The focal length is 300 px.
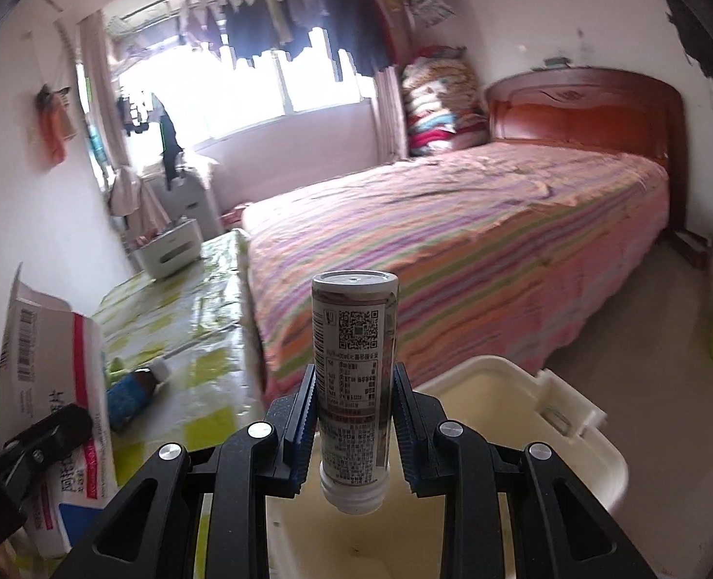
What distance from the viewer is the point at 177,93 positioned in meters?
1.932

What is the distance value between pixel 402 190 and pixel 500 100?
1936 millimetres

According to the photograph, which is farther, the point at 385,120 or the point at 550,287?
the point at 385,120

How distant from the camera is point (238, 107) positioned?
2.253m

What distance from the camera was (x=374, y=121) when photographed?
9.023ft

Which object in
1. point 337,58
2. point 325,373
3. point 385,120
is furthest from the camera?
point 385,120

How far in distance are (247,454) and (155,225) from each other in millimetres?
2034

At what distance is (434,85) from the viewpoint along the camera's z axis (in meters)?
2.090

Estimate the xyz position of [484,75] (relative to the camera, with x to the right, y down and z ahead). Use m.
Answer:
(1.134, -1.910, 1.966)

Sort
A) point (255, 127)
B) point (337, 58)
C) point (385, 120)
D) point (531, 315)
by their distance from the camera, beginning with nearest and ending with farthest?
1. point (531, 315)
2. point (337, 58)
3. point (255, 127)
4. point (385, 120)

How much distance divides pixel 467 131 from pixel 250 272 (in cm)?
235.3

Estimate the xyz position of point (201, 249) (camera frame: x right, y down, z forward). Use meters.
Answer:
(-0.463, -0.124, 0.804)

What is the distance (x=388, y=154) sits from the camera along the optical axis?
2817 millimetres

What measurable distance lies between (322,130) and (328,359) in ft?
9.884

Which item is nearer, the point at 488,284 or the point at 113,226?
the point at 488,284

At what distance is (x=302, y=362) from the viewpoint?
360 mm

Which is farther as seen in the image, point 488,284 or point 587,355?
point 587,355

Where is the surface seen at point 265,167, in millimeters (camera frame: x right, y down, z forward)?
(-852, -1160, 2561)

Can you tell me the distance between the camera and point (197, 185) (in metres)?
1.880

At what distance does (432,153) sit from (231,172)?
1.852 meters

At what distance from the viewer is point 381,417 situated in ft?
0.325

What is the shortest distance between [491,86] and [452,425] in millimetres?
2816

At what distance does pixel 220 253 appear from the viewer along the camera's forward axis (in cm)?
80.3
